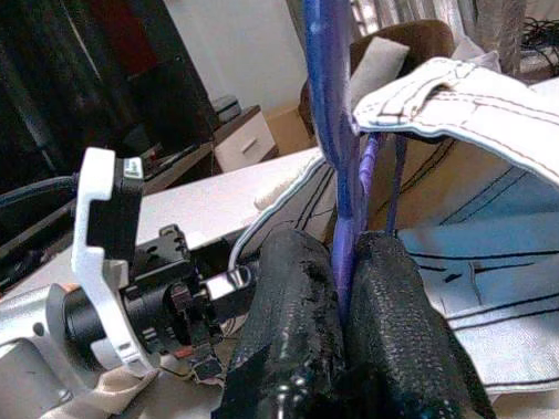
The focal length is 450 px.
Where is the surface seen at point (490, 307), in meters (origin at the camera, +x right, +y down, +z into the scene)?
(0.089, 0.042, 0.186)

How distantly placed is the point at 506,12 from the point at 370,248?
1.330 meters

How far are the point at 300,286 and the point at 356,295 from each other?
0.41 inches

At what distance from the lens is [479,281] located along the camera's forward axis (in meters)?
0.187

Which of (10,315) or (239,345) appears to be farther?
(10,315)

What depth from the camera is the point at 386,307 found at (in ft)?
0.215

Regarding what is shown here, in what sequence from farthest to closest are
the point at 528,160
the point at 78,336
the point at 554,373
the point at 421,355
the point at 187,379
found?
1. the point at 187,379
2. the point at 78,336
3. the point at 554,373
4. the point at 528,160
5. the point at 421,355

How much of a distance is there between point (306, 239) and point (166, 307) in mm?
162

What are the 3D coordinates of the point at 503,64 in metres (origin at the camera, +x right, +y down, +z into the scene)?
(0.601, -0.389, 1.176)

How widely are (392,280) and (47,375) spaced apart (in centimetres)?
21.4

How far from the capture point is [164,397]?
1.133 feet

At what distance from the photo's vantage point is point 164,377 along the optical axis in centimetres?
36.7

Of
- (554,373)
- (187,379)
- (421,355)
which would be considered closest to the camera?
(421,355)

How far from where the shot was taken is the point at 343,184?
8.4 centimetres

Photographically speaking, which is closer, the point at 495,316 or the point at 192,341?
the point at 495,316

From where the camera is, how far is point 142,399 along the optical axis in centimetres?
35.6

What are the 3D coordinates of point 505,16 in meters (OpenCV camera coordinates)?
(0.597, -0.512, 1.157)

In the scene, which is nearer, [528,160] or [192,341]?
[528,160]

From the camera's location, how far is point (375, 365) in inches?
2.38

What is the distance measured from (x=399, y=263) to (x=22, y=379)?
0.691 ft

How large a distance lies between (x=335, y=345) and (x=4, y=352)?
204 mm

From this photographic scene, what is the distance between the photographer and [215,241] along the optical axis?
261 mm

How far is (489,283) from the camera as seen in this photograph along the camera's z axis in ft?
0.610
